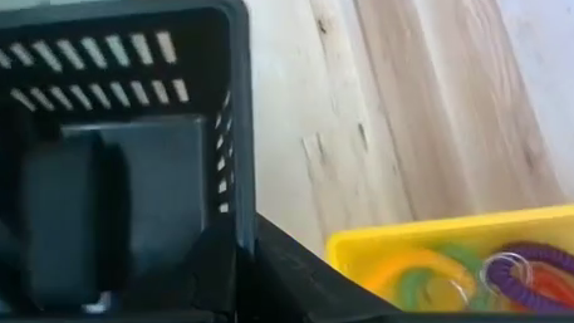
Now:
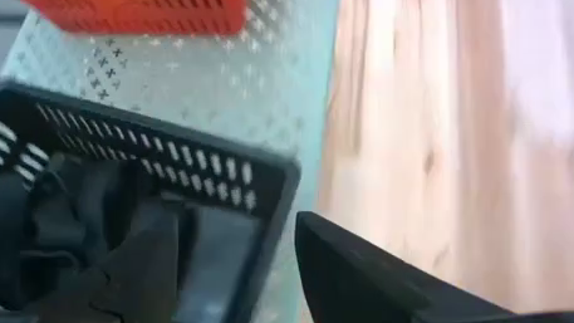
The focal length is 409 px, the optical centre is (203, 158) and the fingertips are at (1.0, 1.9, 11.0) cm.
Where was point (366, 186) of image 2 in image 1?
[260, 75]
